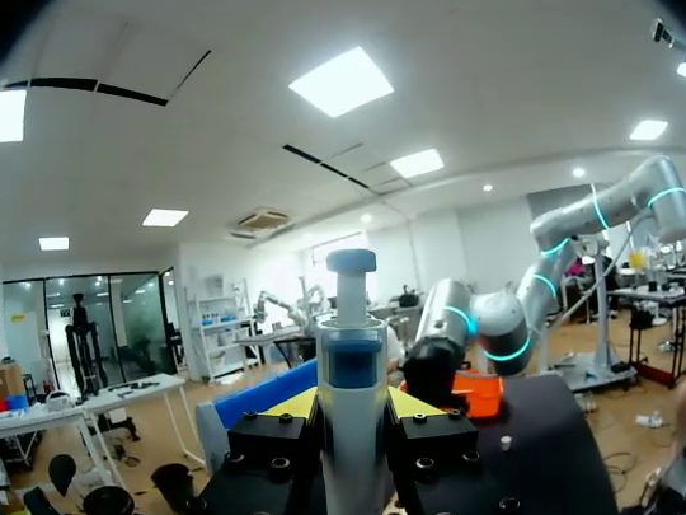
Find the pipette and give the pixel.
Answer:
[351,403]

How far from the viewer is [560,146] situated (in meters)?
2.611

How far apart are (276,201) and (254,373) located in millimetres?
2868

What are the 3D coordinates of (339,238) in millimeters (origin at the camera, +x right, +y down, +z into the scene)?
(-73, -444, 6288)

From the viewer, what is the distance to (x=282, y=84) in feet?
5.355

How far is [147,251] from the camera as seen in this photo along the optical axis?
171.81 inches

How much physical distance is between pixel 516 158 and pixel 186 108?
3976 mm

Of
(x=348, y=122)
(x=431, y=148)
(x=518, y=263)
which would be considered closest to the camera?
(x=348, y=122)

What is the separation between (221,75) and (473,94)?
2.019 metres

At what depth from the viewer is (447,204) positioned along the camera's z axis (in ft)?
16.003

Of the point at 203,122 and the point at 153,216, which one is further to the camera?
the point at 153,216

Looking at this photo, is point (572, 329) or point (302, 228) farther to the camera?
point (302, 228)

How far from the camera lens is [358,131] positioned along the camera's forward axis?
244.0 centimetres

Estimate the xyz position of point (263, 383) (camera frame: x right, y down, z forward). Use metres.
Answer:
(-0.121, 0.185, 0.360)

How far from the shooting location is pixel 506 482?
281 millimetres

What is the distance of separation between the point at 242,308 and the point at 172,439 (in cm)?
335.0

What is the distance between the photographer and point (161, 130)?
1.652 m

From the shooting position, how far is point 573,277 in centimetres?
349.3
